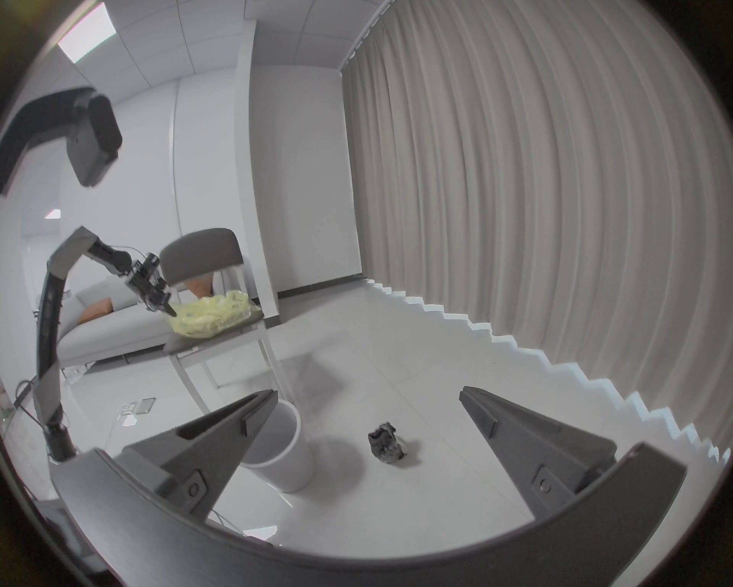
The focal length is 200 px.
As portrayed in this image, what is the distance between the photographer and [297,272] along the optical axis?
224.9 centimetres

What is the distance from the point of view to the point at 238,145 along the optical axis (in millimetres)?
1092

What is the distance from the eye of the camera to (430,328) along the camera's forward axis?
128.7cm

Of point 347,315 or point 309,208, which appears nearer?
point 347,315

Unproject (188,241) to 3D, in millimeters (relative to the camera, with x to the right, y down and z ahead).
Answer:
(-807, -239, 694)

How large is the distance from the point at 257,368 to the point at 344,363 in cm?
53.1

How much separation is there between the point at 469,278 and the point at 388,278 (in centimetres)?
91.4

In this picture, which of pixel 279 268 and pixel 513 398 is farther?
pixel 279 268

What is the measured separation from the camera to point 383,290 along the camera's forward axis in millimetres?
2151

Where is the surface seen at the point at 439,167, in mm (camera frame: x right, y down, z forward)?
(473, -802, 1082)

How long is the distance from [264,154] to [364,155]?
1076 millimetres

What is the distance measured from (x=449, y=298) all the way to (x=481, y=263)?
361 mm

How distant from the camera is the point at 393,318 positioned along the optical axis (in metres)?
1.486

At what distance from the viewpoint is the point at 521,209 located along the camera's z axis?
29.92 inches

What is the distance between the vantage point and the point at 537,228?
0.685 metres

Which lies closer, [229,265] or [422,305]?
[229,265]

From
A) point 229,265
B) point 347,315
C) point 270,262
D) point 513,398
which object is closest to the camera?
point 513,398

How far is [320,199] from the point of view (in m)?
2.133

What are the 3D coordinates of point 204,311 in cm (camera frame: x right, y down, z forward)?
(-60.3, 6.4, 61.1)

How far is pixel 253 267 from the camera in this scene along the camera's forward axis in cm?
139.9

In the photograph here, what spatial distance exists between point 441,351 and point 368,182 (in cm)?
176.1

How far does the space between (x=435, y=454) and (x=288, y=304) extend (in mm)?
1909

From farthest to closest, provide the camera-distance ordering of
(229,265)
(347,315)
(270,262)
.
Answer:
(270,262)
(347,315)
(229,265)
